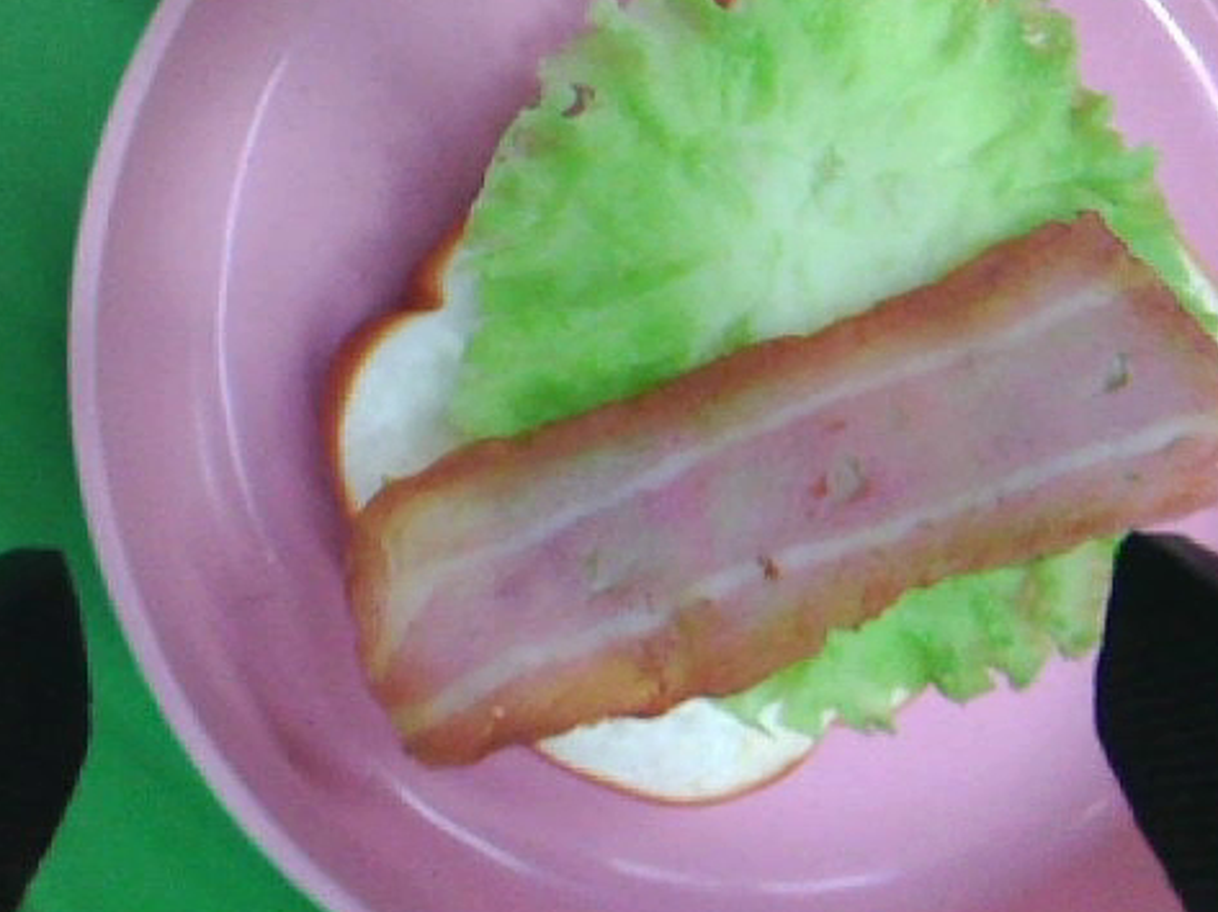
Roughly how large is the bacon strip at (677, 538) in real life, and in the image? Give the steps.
Actual size ~ 13.5 cm
Endpoints: (365, 658), (1209, 336)
Size in the image = sqrt((1209 - 365)**2 + (658 - 336)**2) = 903 px
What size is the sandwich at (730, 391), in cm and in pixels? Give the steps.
Actual size ~ 13.8 cm
Endpoints: (356, 617), (1137, 146)
Size in the image = sqrt((1137 - 356)**2 + (617 - 146)**2) = 912 px
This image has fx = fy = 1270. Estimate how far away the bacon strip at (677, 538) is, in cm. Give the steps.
Distance = focal length * actual size / size in the image = 1270 * 13.5 / 903 = 19.0 cm
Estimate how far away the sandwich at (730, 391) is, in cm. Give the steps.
Distance = focal length * actual size / size in the image = 1270 * 13.8 / 912 = 19.2 cm
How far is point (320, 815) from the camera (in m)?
0.184
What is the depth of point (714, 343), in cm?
18.9
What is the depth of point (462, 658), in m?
0.183
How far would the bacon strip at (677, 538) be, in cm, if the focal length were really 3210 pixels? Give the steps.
Distance = focal length * actual size / size in the image = 3210 * 13.5 / 903 = 48.0 cm
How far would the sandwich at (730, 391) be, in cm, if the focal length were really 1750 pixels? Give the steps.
Distance = focal length * actual size / size in the image = 1750 * 13.8 / 912 = 26.5 cm
